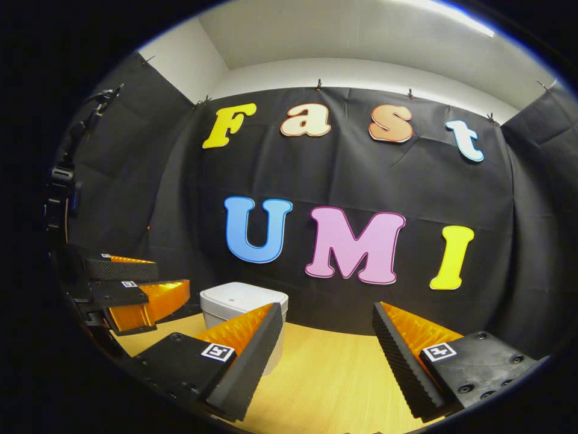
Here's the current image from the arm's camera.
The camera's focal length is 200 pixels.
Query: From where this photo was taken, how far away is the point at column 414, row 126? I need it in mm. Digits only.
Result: 644
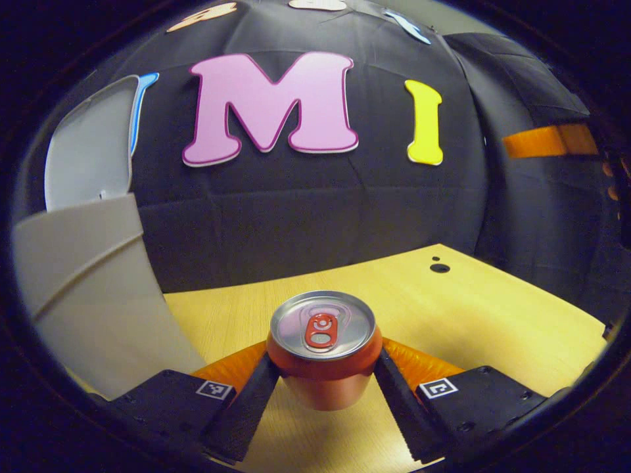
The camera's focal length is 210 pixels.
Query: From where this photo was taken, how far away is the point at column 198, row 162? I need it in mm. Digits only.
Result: 341
